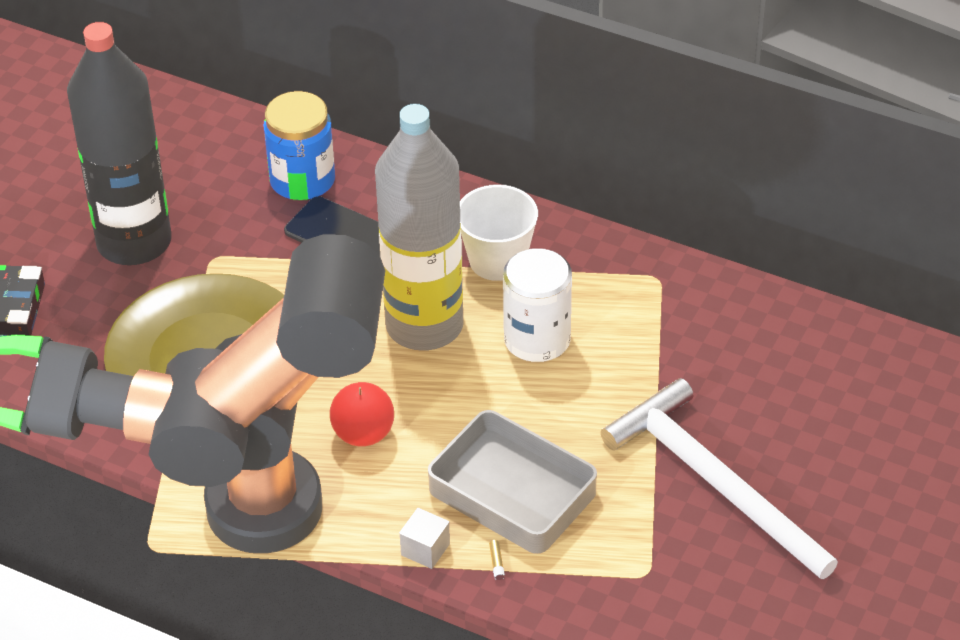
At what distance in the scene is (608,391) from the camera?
2562 mm

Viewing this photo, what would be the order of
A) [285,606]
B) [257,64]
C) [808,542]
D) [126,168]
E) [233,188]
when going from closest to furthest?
[808,542], [126,168], [233,188], [257,64], [285,606]

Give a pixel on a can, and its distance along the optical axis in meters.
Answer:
(537, 305), 2.521 meters

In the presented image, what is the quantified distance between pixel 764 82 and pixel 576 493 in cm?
55.3

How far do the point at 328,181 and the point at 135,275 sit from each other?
25.4 cm

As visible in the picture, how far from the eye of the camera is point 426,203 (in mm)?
2444

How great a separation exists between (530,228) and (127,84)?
47.0cm

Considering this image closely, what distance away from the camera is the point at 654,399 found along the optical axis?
251.8cm

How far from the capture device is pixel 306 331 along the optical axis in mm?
2177

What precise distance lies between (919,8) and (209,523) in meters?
1.635

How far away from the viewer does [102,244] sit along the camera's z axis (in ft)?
8.850

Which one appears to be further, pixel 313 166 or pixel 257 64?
pixel 257 64

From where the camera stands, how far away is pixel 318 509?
95.68 inches

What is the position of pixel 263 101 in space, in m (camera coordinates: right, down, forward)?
(-0.286, -0.289, 3.119)

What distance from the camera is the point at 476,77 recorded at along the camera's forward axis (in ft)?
9.517

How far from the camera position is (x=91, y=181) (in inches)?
103.27

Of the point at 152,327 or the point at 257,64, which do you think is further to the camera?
the point at 257,64

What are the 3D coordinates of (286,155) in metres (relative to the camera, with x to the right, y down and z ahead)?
(-0.223, -0.190, 2.717)
